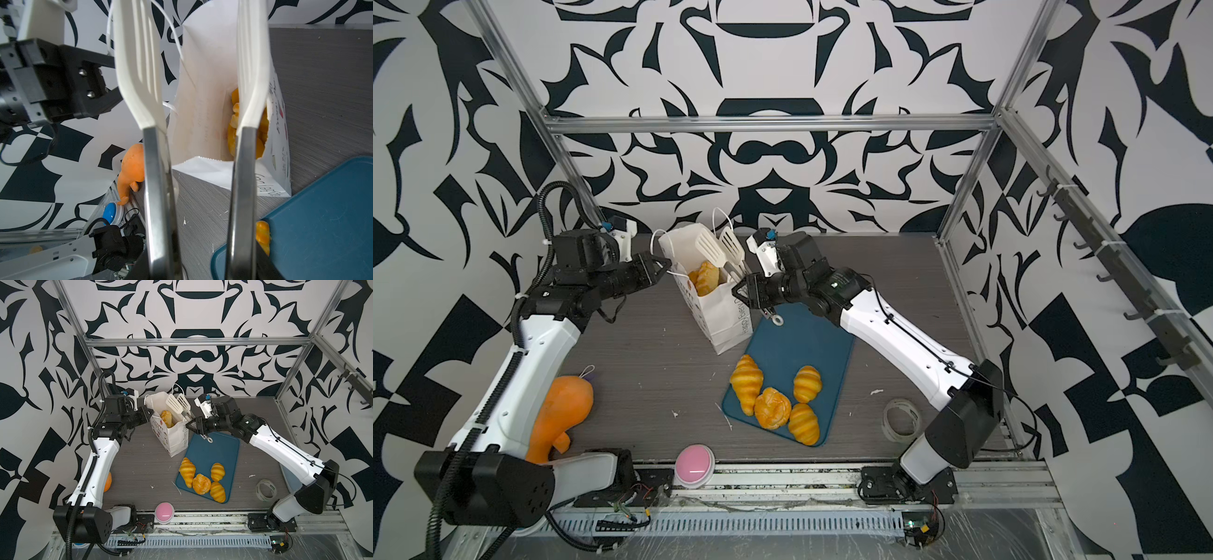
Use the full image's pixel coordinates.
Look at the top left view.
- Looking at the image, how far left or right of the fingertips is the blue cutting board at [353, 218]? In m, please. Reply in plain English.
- It's 0.249 metres right.
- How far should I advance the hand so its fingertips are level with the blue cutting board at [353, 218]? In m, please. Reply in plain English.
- 0.113 metres or so.
